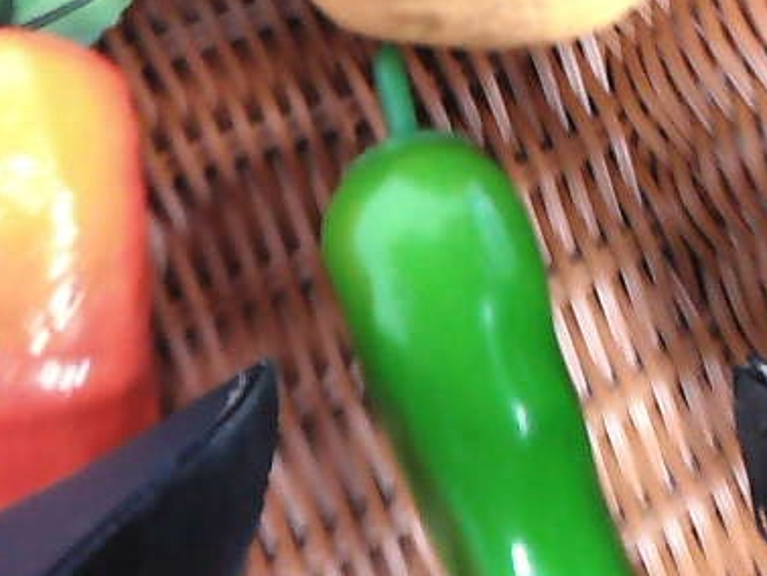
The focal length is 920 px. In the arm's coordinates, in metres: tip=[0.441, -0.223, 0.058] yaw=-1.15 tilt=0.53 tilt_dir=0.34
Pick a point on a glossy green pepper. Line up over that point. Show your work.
Glossy green pepper: at (465, 396)
Spot straight below the gripper: (509, 389)
Gap right in the image: about -0.007 m
Gap up in the image: about -0.001 m
Image right, in the arm's axes = (cos(yaw), sin(yaw)) = (cos(-1.15), sin(-1.15)) = (0.408, -0.913)
Image up, in the arm's axes = (-sin(yaw), cos(yaw)) = (0.913, 0.408)
Move = gap right * image right + gap up * image up = -0.007 * (0.408, -0.913) + (-0.001) * (0.913, 0.408) = (-0.004, 0.006) m
Target = tip + move = (0.441, -0.223) + (-0.004, 0.006) = (0.437, -0.217) m
Length of the move = sqrt((-0.004)^2 + 0.006^2) = 0.007 m
Lined up already (within 0.02 m)? 0.007 < 0.02, so yes
